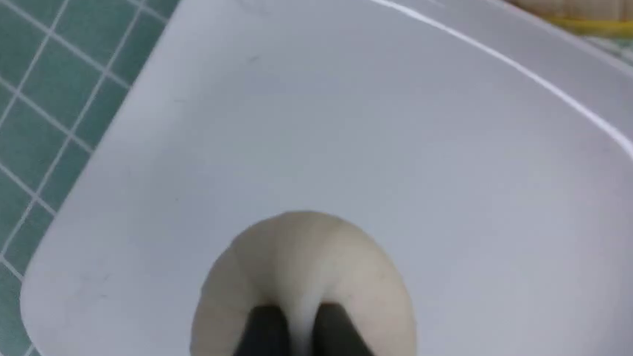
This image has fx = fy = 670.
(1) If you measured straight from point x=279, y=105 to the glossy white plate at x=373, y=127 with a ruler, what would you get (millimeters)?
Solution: About 48 millimeters.
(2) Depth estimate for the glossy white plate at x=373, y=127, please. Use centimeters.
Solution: Somewhere near 29.2 centimeters.
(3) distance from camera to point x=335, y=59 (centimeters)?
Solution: It's about 30.4 centimeters away.
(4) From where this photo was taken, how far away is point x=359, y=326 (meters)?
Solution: Somewhere near 0.118 meters.
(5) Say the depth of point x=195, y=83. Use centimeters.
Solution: Close to 32.6 centimeters.
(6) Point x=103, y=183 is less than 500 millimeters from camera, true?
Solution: Yes
